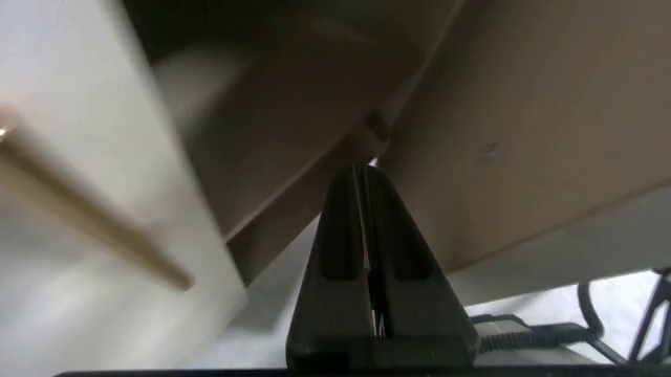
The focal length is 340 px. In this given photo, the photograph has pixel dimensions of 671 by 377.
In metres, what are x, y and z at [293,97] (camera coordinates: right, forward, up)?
(-0.054, 0.445, 0.124)

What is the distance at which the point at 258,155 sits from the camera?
0.400m

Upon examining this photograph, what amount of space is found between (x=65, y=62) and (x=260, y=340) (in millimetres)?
652

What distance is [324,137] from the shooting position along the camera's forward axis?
0.437 metres

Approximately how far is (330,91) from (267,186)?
169mm

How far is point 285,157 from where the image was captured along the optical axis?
411 millimetres

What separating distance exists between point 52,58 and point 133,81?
1.23 inches

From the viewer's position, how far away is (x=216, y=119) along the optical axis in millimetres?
399

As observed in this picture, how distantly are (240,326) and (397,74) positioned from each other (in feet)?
1.777

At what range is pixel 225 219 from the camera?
365 millimetres

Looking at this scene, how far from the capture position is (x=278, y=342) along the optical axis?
67.4 centimetres

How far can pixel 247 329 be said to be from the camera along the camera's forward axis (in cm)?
66.8

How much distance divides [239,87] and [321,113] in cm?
10.7

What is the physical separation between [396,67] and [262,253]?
39.5cm

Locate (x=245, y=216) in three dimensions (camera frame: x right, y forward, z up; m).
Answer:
(-0.097, 0.373, -0.025)

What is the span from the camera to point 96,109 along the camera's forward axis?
0.131m

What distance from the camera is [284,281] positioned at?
724mm

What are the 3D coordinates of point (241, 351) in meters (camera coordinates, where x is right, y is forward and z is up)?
(-0.179, 0.652, -0.304)
